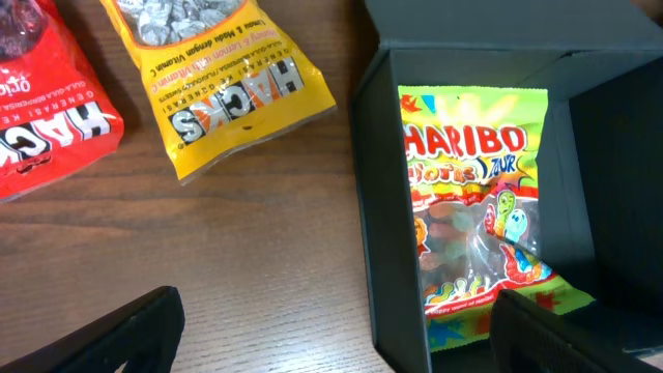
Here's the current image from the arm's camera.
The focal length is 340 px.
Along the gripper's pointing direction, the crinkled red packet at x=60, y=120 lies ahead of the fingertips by 12 cm.
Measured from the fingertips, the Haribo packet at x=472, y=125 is 20 cm away.
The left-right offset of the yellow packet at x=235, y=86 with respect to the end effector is 6 cm to the left.
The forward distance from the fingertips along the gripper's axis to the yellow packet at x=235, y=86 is 15 cm.
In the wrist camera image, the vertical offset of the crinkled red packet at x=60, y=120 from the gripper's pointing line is 2 cm up.
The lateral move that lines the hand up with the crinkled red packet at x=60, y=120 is 16 cm to the left.
